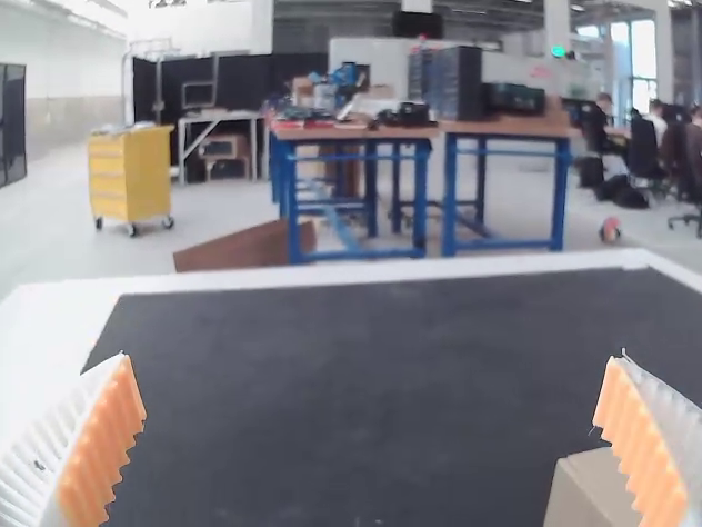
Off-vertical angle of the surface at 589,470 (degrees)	84 deg
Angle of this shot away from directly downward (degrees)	76 deg
